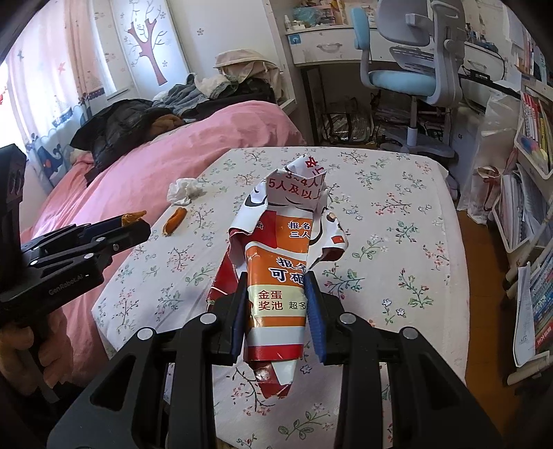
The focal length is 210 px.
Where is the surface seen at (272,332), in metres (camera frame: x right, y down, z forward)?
(-0.001, 0.050, 0.090)

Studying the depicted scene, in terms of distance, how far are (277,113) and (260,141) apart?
180 millimetres

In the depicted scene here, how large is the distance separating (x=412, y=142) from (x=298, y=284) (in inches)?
39.43

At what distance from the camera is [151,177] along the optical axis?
43.1cm

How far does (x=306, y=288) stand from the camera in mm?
107

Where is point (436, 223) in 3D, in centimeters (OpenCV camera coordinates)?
(21.5, -0.1, 22.5)

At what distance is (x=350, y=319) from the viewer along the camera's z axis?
7.6 cm

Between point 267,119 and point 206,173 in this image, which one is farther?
point 267,119

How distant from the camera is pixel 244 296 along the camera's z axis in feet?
0.320

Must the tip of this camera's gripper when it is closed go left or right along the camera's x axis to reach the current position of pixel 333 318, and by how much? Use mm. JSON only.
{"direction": "right", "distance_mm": 23}

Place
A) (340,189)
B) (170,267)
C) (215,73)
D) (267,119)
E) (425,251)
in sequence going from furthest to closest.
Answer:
(215,73) > (267,119) > (340,189) > (170,267) > (425,251)

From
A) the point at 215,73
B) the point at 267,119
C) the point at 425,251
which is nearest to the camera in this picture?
the point at 425,251

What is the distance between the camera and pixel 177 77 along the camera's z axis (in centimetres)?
107.9

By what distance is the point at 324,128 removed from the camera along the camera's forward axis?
1.307m

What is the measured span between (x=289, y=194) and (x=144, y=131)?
3.188 feet

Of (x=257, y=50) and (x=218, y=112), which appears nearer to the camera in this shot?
(x=218, y=112)

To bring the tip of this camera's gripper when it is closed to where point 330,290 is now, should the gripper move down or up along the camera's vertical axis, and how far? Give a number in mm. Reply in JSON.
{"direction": "down", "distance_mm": 32}

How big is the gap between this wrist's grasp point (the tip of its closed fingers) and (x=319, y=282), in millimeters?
104

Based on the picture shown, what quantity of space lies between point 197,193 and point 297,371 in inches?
14.19

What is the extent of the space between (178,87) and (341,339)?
1.271m

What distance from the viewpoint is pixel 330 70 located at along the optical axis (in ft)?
4.067

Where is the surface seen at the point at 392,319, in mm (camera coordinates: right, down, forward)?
(111, 90, 165)

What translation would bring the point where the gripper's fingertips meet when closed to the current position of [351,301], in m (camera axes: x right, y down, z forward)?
(0.075, 0.040, 0.063)

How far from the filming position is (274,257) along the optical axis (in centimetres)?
11.5

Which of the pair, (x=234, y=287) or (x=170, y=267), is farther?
(x=170, y=267)

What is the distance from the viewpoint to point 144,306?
0.234m

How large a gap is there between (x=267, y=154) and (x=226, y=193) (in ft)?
0.465
